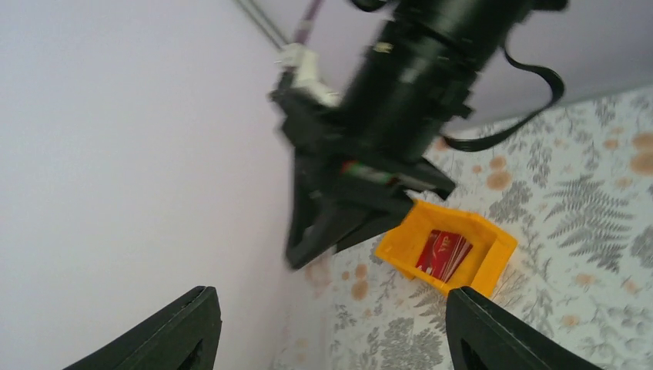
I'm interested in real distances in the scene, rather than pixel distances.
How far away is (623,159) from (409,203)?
1.585 ft

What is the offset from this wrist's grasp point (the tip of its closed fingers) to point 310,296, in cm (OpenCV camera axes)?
(-3.9, 20.7, 62.2)

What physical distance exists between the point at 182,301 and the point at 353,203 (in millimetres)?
99

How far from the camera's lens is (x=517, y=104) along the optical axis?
687 millimetres

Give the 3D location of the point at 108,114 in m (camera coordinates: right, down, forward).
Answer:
(-0.341, -0.108, 0.514)

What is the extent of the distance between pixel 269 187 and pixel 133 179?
266 mm

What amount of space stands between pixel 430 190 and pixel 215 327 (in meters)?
0.14

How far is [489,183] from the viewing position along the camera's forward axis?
59.9cm

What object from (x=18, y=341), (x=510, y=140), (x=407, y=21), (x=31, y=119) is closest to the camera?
(x=407, y=21)

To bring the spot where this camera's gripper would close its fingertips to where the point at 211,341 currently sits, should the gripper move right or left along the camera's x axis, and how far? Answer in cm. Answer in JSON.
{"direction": "left", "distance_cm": 3.3}

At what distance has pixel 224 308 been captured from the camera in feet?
2.03

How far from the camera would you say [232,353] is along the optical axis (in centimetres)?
62.1

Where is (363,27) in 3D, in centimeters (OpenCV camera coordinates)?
(7.3, -32.3, 68.6)

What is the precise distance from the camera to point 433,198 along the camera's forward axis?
658 mm

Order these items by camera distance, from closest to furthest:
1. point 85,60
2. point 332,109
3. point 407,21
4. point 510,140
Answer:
point 407,21 < point 332,109 < point 85,60 < point 510,140

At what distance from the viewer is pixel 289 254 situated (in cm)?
21.7

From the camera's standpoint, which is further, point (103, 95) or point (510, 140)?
point (510, 140)

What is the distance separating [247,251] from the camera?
665mm

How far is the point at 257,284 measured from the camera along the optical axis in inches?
26.56

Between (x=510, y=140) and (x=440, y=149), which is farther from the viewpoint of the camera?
(x=440, y=149)

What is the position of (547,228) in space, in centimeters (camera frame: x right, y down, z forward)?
(32.5, 6.6, 48.8)

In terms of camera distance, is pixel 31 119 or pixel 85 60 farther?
pixel 85 60

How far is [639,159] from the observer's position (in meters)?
0.46

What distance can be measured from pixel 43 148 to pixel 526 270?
69.7cm

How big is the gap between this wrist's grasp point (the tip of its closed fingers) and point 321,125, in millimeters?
84

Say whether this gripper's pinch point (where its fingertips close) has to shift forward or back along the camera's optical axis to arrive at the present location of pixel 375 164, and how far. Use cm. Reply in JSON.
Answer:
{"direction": "forward", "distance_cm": 6.0}

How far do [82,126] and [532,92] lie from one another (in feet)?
2.62
